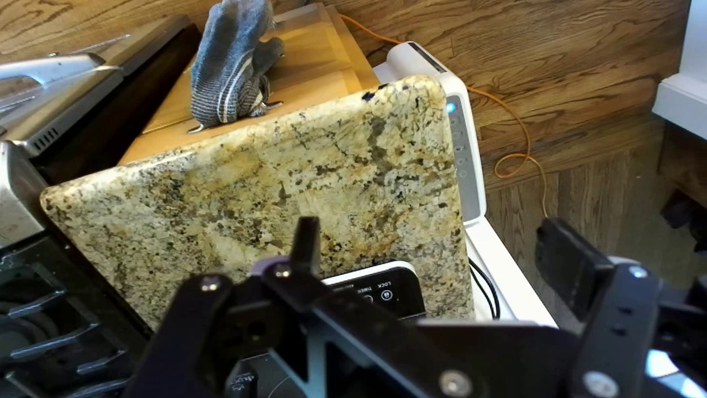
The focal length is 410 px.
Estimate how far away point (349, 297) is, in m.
0.096
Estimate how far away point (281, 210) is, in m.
0.454
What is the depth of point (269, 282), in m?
0.111
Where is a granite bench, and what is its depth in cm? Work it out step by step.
Location: (248, 182)
Edges: (77, 247), (458, 194)
Span in pixels = sqrt((458 - 77)^2 + (247 - 194)^2) = 385 px
Physical span: about 42.9 cm
Depth = focal length * physical span / span in pixels = 410 * 42.9 / 385 = 45.7 cm
